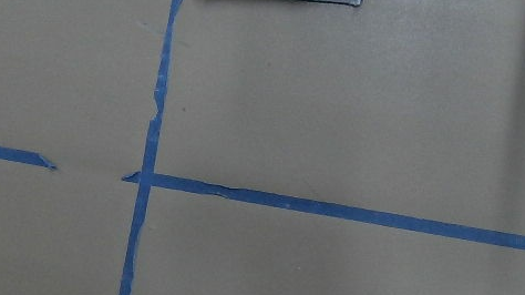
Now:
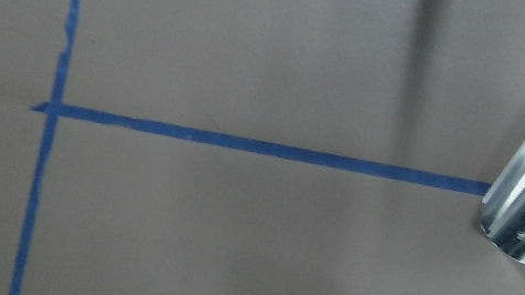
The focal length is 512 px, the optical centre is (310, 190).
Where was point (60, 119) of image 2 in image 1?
[153, 189]
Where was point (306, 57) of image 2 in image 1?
[406, 122]
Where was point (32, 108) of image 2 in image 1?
[123, 178]
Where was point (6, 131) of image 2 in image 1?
[96, 203]
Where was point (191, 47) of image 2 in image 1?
[286, 114]
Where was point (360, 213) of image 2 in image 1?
[468, 281]
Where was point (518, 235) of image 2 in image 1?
out of view
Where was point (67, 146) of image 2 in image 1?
[160, 218]
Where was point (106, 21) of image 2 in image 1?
[197, 89]
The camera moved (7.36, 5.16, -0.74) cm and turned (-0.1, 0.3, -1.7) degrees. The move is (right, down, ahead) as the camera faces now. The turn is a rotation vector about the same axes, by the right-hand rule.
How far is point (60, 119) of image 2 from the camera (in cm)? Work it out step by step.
Same point in image 1: (153, 189)
Lens distortion: small
Corrected for the turn = (153, 189) rotated by (0.1, -0.3, 1.7) degrees = (150, 183)
Parallax in x = 150 - 60 = 90 px
Pixels from centre = 150 - 310 = -160 px
Depth = (focal length × move right - pixels from centre × move ahead) / parallax = (512 × 7.36 - (-160) × (-0.74)) / 90 = (3768.32 - 118.4) / 90 = 3649.92 / 90 = 40.6 cm
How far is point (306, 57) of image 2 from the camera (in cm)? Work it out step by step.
Same point in image 1: (406, 122)
Lens distortion: small
Corrected for the turn = (406, 122) rotated by (0.1, -0.3, 1.7) degrees = (405, 124)
Parallax in x = 405 - 306 = 99 px
Pixels from centre = 405 - 310 = 95 px
Depth = (focal length × move right - pixels from centre × move ahead) / parallax = (512 × 7.36 - 95 × (-0.74)) / 99 = (3768.32 - (-70.3)) / 99 = 3838.62 / 99 = 38.8 cm
